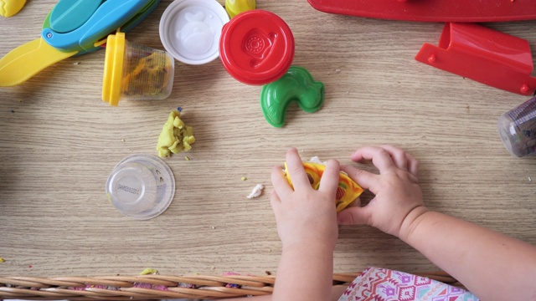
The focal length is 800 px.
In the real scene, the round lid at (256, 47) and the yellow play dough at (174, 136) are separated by 10.5 cm, point to point.
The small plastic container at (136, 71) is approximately 6.0 cm in width.
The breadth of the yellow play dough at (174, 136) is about 2.9 cm.
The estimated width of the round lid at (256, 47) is 6.3 cm.
